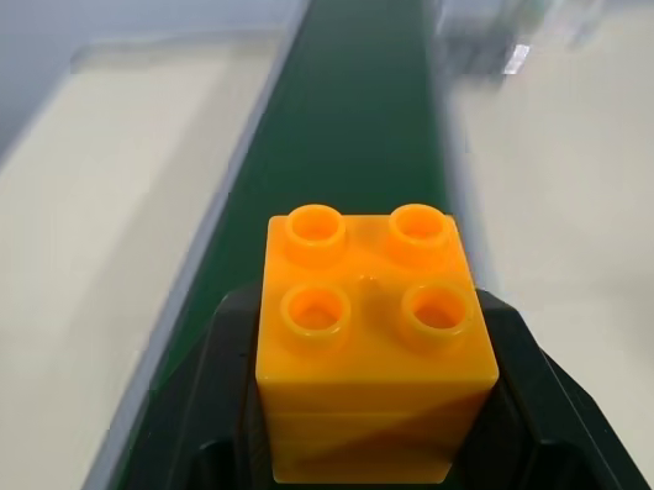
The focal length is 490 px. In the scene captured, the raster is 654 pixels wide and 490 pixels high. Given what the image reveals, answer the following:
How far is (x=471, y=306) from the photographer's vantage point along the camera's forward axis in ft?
0.219

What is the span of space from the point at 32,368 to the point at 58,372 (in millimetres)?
15

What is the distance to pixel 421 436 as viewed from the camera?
0.071 meters

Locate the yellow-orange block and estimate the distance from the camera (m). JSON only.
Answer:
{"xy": [374, 351], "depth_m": 0.065}

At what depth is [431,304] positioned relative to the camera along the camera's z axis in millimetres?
69

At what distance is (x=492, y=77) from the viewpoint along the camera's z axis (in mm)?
394

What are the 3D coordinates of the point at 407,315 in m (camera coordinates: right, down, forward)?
(0.011, 0.009, 0.065)

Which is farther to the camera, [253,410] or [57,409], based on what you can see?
[57,409]

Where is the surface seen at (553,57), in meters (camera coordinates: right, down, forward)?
(0.198, -0.164, 0.434)

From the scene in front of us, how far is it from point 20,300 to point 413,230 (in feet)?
0.875

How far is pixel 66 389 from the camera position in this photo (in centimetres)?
22.5

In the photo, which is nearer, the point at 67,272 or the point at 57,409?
the point at 57,409

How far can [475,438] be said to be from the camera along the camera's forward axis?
0.070 meters

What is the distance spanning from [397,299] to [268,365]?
2.1cm

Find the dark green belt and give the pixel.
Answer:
[369, 103]

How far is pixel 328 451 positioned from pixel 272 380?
1.9cm

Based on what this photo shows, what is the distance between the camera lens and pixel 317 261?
0.245 feet

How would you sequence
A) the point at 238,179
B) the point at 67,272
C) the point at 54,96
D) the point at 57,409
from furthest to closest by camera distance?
1. the point at 54,96
2. the point at 67,272
3. the point at 57,409
4. the point at 238,179

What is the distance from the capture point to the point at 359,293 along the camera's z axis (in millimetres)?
72
